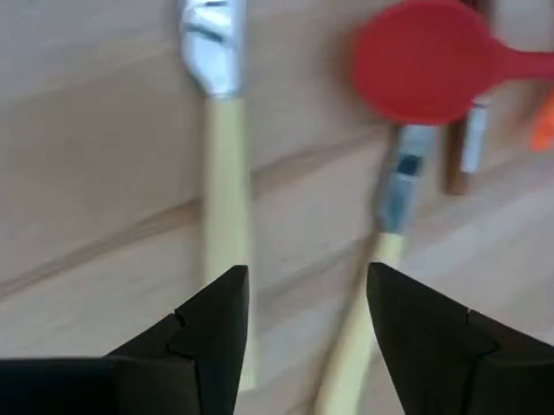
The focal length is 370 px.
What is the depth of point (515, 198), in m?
0.197
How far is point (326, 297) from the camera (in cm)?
15.8
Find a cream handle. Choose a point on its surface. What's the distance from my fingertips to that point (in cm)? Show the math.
Where the fingertips would meet: at (305, 276), depth: about 11.0 cm
Cream handle: at (227, 232), depth: about 13.0 cm
Forward = object depth - fingertip depth = 13.0 - 11.0 = 2.0 cm
Right of the fingertips: about -2.5 cm
Down from the fingertips: about -1.2 cm
Straight-line distance = sqrt(forward^2 + right^2 + down^2) = sqrt(2.0^2 + (-2.5)^2 + (-1.2)^2) = 3.4 cm
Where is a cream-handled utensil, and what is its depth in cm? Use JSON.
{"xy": [212, 19], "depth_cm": 10.9}
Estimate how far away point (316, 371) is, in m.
0.167
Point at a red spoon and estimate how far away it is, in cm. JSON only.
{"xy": [431, 59], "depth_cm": 12.9}
